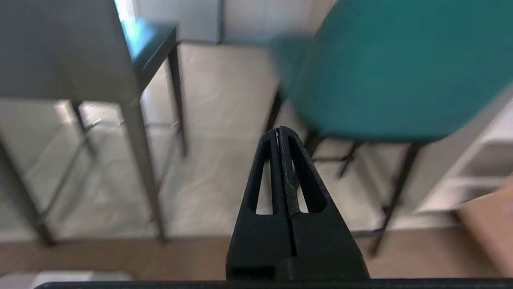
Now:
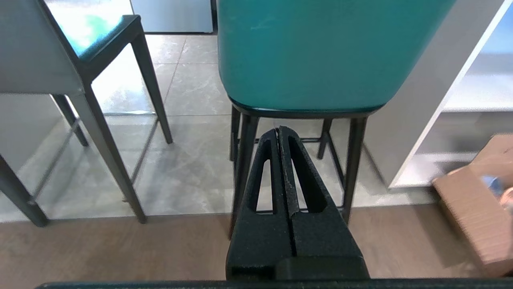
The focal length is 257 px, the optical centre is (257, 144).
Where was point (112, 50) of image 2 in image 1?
[159, 58]
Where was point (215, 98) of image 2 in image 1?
[229, 111]
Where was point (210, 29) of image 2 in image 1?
[215, 39]
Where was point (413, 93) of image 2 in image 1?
hidden
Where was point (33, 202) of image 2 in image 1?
[44, 220]
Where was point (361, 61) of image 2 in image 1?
[458, 90]
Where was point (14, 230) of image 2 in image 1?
[15, 252]
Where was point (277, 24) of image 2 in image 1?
[396, 49]
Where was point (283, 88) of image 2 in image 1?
[372, 113]
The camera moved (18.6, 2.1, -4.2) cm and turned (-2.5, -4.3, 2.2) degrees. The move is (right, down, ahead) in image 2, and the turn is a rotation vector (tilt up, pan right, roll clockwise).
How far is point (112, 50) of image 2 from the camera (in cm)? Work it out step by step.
In image 1: (159, 58)
Lens distortion: small
With the camera's turn undone = (159, 58) rotated by (2.5, 4.3, -2.2) degrees = (176, 51)
Shift in x = 176 − 112 = 64 px
Pixels from centre = 176 − 257 = -81 px
Depth = (focal length × move right − pixels from centre × move ahead) ÷ shift = (257 × 18.6 − (-81) × (-4.2)) ÷ 64 = (4780.2 − 340.2) ÷ 64 = 4440 ÷ 64 = 69.4 cm
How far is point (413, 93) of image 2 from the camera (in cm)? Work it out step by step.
In image 1: hidden, so can't triangulate
Depth by eye ≈ 81.4 cm
